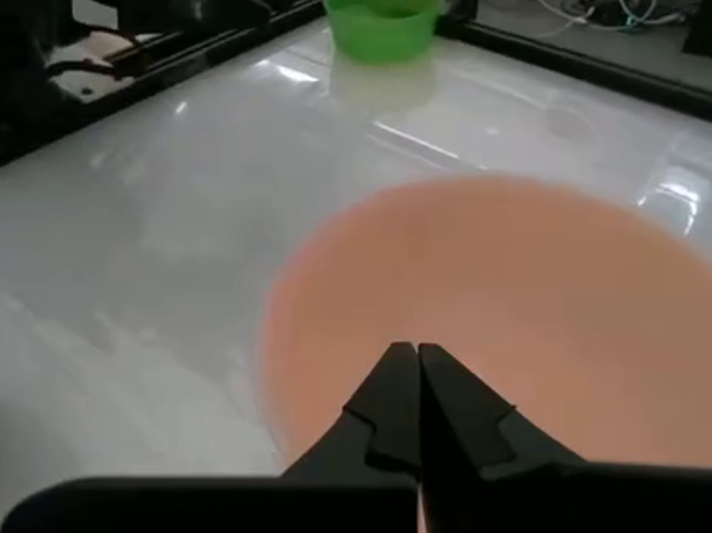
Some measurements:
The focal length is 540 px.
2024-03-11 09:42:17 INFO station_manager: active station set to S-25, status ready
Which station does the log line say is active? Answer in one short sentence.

The active station is S-25.

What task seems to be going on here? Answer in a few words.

Gripper reaching toward a round object

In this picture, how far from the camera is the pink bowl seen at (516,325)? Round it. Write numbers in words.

Twenty-eight centimetres

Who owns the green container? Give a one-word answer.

Unknown

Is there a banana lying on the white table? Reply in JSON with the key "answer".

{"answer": "no"}

